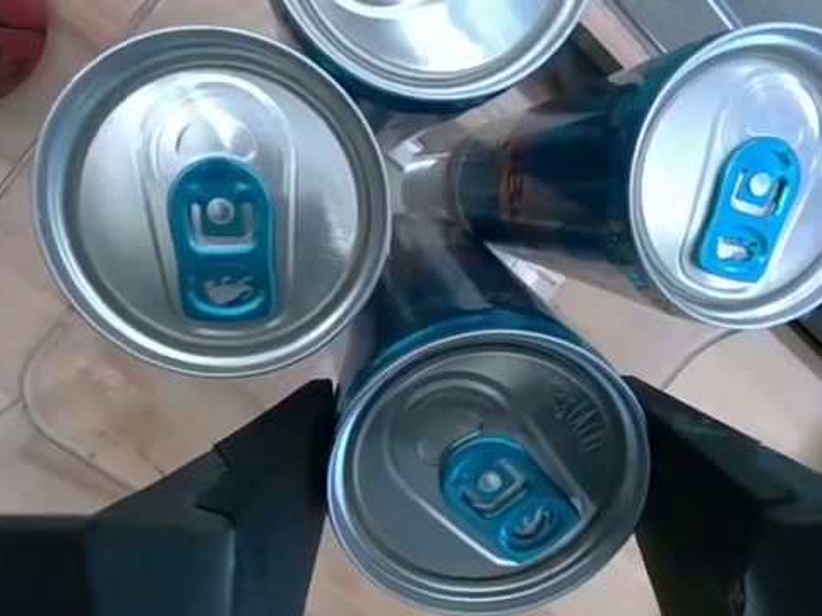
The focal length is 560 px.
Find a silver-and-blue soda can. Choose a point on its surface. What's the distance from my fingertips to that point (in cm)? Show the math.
Where the fingertips would meet: pixel (462, 404), depth ≈ 10.9 cm
Silver-and-blue soda can: pixel (687, 185), depth ≈ 9.4 cm
Forward = object depth - fingertip depth = 9.4 - 10.9 = -1.5 cm
Right of the fingertips ≈ 3.6 cm
Down from the fingertips ≈ -3.9 cm
Straight-line distance = √(forward² + right² + down²) = √((-1.5)² + 3.6² + (-3.9)²) = 5.5 cm
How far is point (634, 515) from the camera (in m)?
0.086
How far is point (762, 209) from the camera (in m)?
0.096
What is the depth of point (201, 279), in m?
0.085
